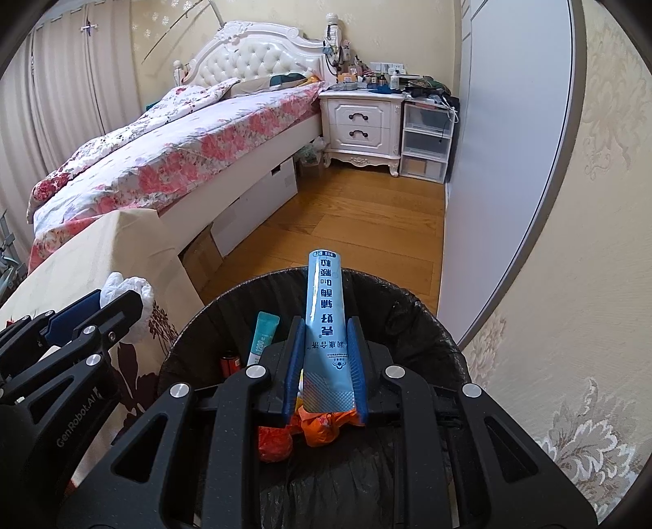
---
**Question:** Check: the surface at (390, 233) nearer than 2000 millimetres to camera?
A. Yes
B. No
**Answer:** A.

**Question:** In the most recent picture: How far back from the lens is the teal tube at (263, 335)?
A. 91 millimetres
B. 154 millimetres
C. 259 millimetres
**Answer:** C.

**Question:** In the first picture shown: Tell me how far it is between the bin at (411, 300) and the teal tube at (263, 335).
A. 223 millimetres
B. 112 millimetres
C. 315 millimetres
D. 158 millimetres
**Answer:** D.

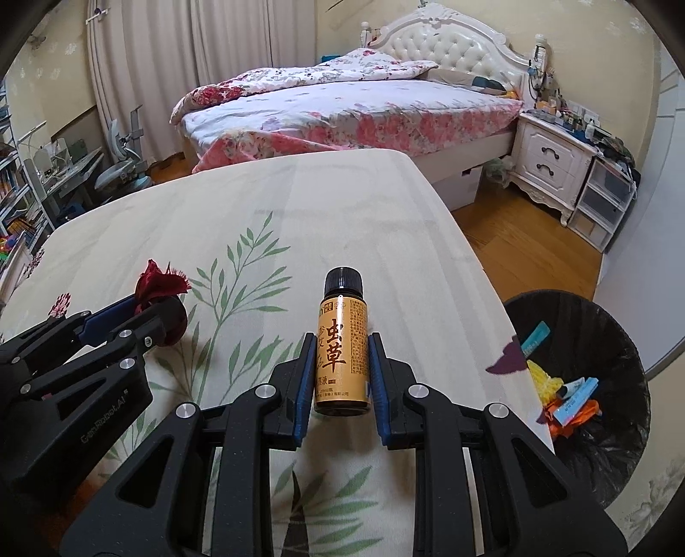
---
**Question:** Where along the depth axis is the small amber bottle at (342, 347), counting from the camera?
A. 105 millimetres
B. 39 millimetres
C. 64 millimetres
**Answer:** A.

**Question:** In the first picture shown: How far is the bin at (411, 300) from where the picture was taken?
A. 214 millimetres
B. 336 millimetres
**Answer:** A.

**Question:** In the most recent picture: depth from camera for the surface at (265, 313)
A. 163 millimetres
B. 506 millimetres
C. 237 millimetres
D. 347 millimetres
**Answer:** A.

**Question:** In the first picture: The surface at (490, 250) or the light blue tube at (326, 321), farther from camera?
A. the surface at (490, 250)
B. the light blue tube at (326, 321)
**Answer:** A.

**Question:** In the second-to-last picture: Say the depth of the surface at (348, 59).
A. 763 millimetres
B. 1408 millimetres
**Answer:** B.

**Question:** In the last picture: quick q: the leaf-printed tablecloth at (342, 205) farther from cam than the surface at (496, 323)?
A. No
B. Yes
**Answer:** B.

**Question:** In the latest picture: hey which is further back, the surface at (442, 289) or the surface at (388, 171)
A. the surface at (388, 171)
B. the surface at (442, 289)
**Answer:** A.

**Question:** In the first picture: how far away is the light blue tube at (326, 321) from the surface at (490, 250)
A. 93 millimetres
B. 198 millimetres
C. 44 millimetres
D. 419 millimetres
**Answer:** D.

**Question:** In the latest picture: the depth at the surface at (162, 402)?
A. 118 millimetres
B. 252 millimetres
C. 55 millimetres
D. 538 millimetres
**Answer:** A.

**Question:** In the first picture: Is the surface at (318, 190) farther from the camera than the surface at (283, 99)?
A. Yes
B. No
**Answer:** A.

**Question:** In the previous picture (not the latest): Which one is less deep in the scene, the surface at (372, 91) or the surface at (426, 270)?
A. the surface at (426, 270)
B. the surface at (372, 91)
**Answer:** A.

